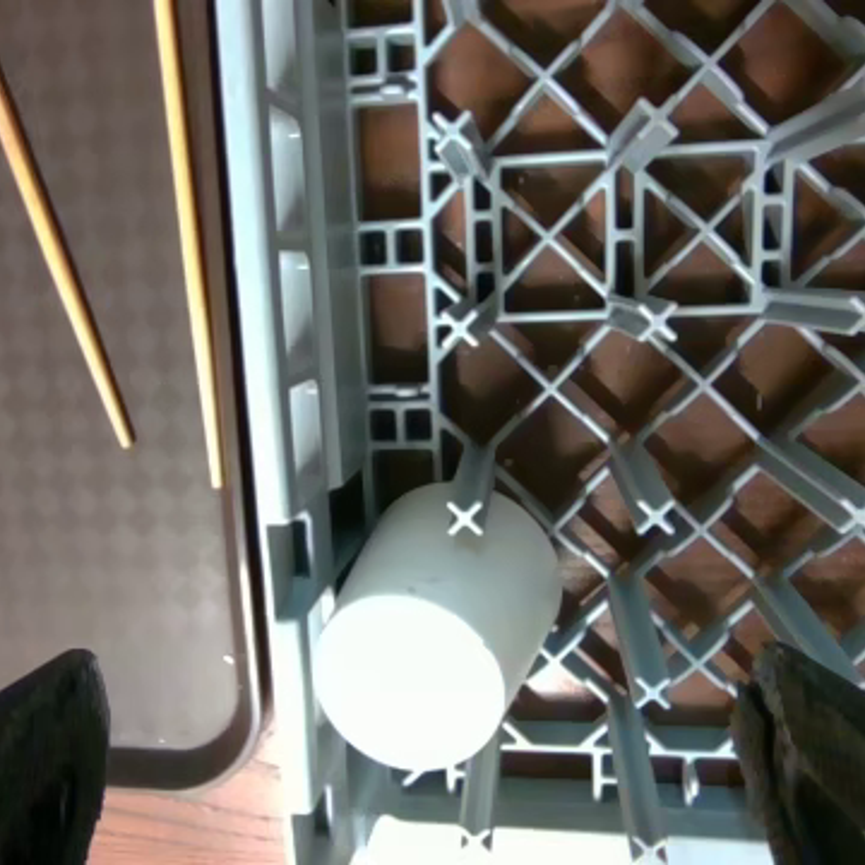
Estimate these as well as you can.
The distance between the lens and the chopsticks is 319 mm.
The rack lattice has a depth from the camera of 290 mm.
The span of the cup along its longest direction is 96 mm.
